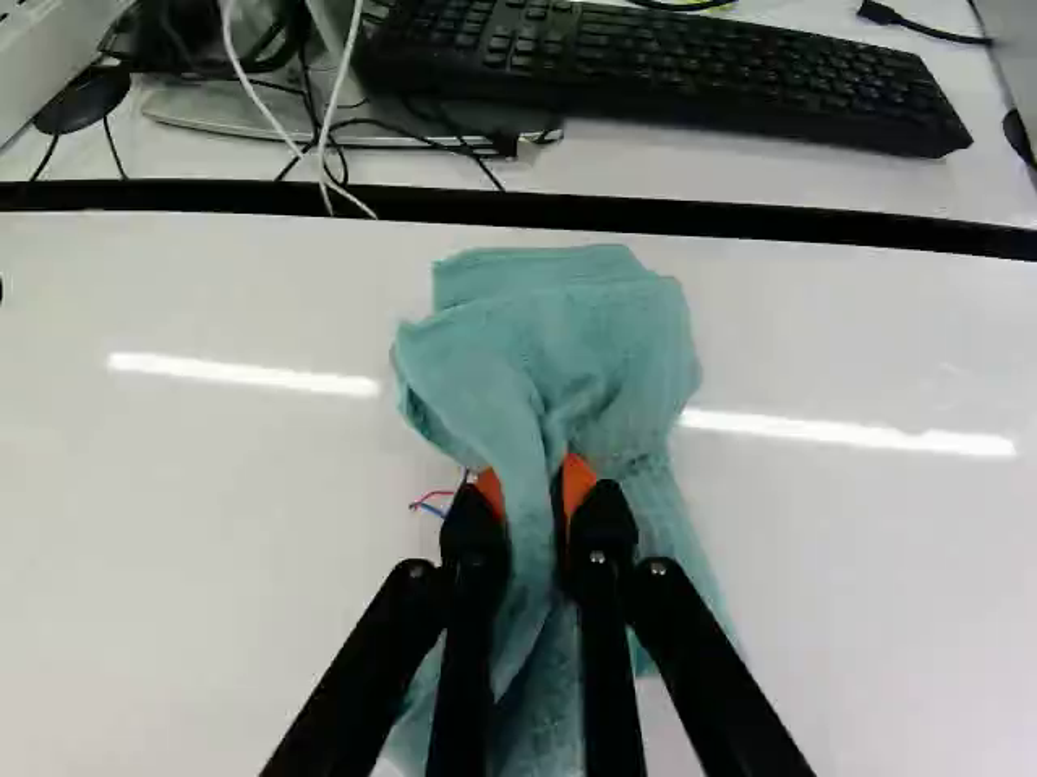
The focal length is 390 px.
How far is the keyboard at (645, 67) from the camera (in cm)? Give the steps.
Physical size ≈ 43.5 cm
Endpoints: (369, 35), (948, 102)
Size in the image = sqrt((948 - 369)^2 + (102 - 35)^2) = 583 px
Distance from the camera = focal length * physical size / size in the image = 390 * 43.5 / 583 = 29.1 cm
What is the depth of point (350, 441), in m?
0.220
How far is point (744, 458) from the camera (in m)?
0.216
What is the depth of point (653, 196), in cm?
27.6
